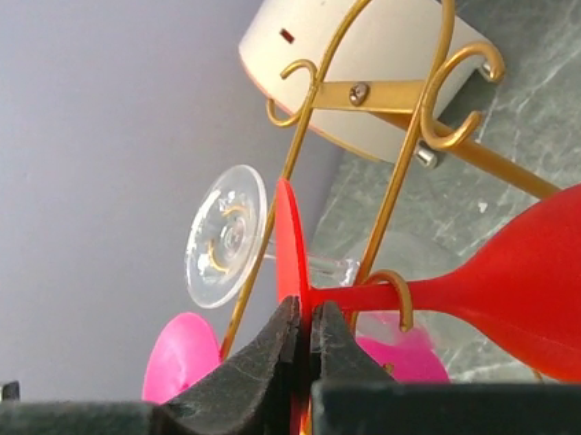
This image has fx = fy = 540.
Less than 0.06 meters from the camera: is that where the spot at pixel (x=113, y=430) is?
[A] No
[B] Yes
[B]
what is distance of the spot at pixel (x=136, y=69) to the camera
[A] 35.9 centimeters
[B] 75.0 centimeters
[B]
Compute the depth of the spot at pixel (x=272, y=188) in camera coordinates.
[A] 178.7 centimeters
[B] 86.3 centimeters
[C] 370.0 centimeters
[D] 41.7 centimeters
[B]
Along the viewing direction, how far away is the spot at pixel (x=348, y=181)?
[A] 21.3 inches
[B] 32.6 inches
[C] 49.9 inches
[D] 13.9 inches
[B]
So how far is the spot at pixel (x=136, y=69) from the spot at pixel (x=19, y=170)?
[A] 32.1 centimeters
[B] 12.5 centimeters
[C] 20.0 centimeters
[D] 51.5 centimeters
[C]
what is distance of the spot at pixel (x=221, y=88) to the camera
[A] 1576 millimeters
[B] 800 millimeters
[B]
